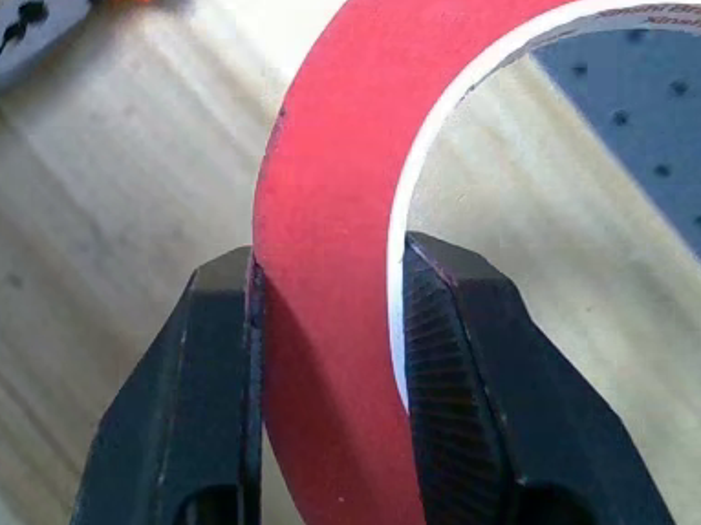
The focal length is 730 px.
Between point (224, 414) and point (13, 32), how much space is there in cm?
15.3

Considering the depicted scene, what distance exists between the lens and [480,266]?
87mm

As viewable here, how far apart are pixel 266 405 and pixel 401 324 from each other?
2.0cm

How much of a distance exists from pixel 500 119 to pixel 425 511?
0.21 meters

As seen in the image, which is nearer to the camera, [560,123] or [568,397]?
[568,397]

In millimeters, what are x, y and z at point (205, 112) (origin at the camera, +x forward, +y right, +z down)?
(209, -43, -45)

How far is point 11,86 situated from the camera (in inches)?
6.88

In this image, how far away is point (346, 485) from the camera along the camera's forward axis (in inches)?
3.56

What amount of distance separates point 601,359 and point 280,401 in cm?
19.5

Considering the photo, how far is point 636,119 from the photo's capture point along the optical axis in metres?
0.28

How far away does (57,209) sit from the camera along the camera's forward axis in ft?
0.59

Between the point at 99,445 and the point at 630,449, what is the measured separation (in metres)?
0.05

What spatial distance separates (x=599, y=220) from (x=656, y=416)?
0.233ft

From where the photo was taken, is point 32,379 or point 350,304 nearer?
point 350,304

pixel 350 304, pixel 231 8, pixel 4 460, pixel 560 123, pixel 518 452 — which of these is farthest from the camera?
pixel 560 123

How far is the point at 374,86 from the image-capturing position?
3.77 inches

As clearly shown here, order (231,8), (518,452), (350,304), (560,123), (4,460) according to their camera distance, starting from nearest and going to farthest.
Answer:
(518,452)
(350,304)
(4,460)
(231,8)
(560,123)

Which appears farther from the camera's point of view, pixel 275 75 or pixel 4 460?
pixel 275 75

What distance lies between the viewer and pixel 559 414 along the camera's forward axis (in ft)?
0.22

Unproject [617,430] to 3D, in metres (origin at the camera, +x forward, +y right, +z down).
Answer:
(0.069, 0.023, 0.015)

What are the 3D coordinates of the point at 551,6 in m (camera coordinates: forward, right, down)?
(0.100, 0.027, -0.035)

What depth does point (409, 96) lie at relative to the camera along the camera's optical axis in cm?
9.6

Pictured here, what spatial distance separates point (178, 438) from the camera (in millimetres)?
63
